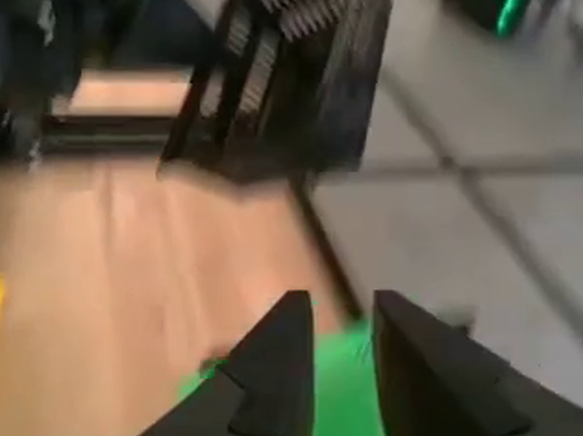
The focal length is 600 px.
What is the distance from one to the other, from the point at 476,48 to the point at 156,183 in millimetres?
2607

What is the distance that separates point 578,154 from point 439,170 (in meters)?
0.675

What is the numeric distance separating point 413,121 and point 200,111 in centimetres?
213.6

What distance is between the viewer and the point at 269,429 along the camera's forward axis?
0.197 feet

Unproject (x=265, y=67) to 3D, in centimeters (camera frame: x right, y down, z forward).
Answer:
(-1.6, -9.5, 38.1)

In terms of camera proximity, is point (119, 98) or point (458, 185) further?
point (458, 185)

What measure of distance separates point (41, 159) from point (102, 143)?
0.256 feet

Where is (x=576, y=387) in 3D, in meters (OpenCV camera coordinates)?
(0.734, 0.436, 1.546)

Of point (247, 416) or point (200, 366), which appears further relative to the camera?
point (200, 366)

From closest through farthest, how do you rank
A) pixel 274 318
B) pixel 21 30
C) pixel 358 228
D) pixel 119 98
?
pixel 274 318
pixel 21 30
pixel 119 98
pixel 358 228

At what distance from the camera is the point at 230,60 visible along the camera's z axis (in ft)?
1.232

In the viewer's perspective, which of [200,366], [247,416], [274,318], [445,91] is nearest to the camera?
[247,416]

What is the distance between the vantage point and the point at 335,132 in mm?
287

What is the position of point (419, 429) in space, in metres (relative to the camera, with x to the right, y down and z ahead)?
(0.017, 0.028, 0.079)

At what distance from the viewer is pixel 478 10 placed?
3.018 m

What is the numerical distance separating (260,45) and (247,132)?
2.35 inches

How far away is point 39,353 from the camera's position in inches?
21.79

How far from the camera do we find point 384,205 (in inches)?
77.64

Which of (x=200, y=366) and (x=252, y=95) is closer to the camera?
(x=252, y=95)

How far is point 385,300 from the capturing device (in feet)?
0.327

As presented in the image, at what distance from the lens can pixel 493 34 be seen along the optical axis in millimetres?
3075

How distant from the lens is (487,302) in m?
1.721
